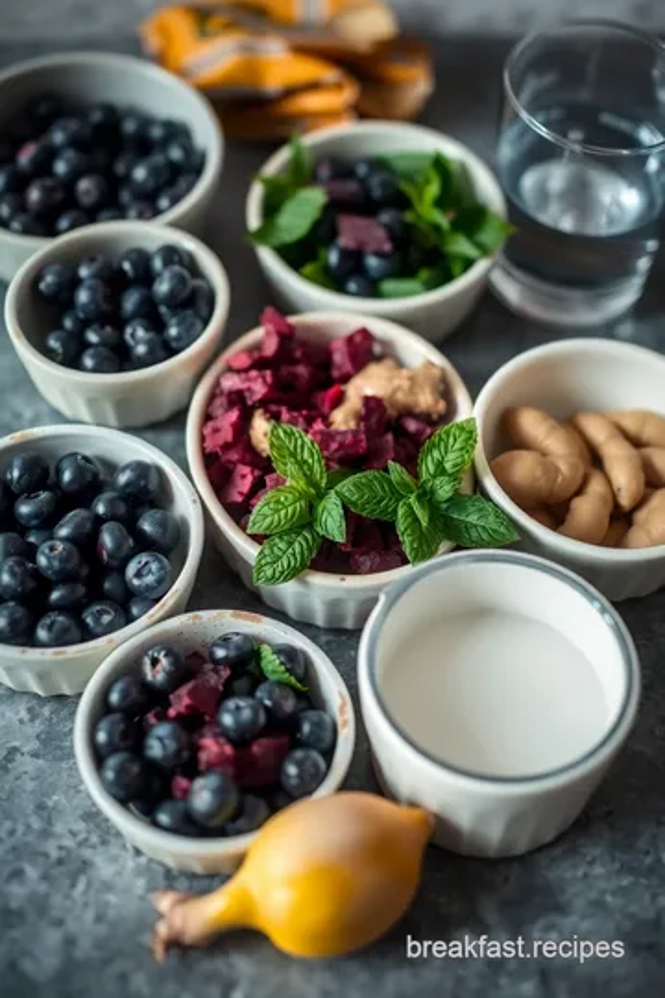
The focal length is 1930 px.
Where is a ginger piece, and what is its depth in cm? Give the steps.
Position in the image: (392, 392)
Endpoints: (331, 413), (444, 383)
Span in the image = √((444 − 331)² + (413 − 383)²) = 117 px
Physical span ≈ 4.2 cm
Distance = focal length × physical span ÷ span in the image = 1930 × 4.2 ÷ 117 = 69.3 cm
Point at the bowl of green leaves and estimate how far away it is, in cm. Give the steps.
Position in the image: (377, 224)
Endpoints: (246, 206), (503, 241)
Span in the image = √((503 − 246)² + (241 − 206)²) = 259 px
Physical span ≈ 10.0 cm
Distance = focal length × physical span ÷ span in the image = 1930 × 10.0 ÷ 259 = 74.5 cm
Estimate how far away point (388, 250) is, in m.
0.732
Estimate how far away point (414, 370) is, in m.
0.698
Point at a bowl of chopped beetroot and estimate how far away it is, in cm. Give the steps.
Position in the image: (350, 429)
Endpoints: (283, 610), (346, 315)
Span in the image = √((346 − 283)² + (610 − 315)²) = 302 px
Physical span ≈ 10.7 cm
Distance = focal length × physical span ÷ span in the image = 1930 × 10.7 ÷ 302 = 68.4 cm
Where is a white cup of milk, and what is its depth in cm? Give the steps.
Position in the image: (495, 695)
Endpoints: (488, 551), (503, 854)
Span in the image = √((503 − 488)² + (854 − 551)²) = 303 px
Physical span ≈ 9.8 cm
Distance = focal length × physical span ÷ span in the image = 1930 × 9.8 ÷ 303 = 62.4 cm
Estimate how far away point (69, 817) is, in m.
0.637
